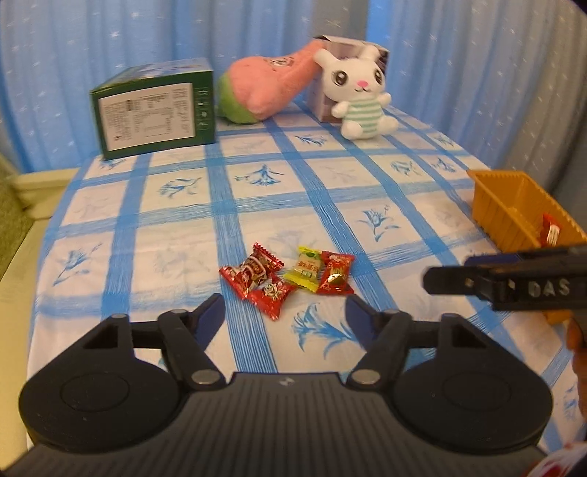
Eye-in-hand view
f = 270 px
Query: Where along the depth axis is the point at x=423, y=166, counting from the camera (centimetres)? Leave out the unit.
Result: 44.9
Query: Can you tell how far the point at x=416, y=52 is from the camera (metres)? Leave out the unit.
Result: 0.637
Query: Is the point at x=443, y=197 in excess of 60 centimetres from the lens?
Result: Nope.
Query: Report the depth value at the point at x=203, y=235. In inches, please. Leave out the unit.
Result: 11.1
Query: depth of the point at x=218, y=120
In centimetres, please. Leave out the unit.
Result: 52.5
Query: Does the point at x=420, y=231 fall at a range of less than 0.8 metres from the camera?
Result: Yep.
